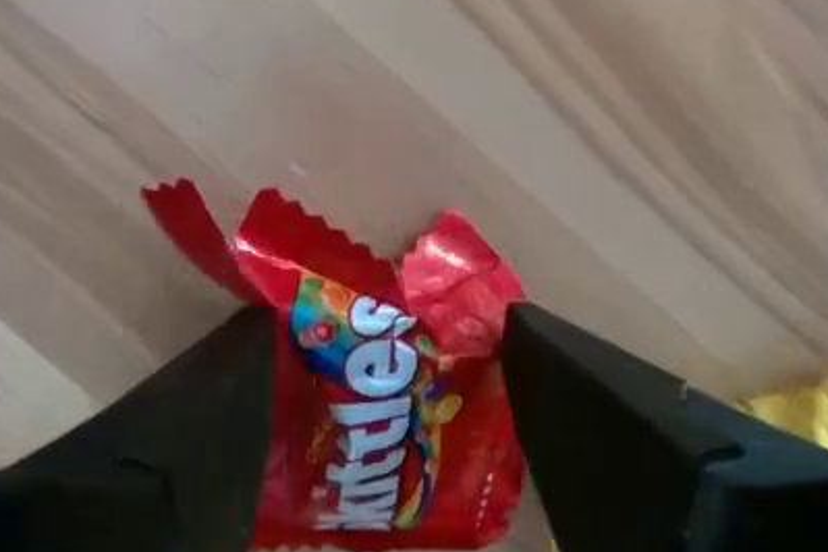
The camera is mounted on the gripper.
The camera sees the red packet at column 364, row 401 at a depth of 0.099 meters.
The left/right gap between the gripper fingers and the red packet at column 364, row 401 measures 0.006 meters to the left.
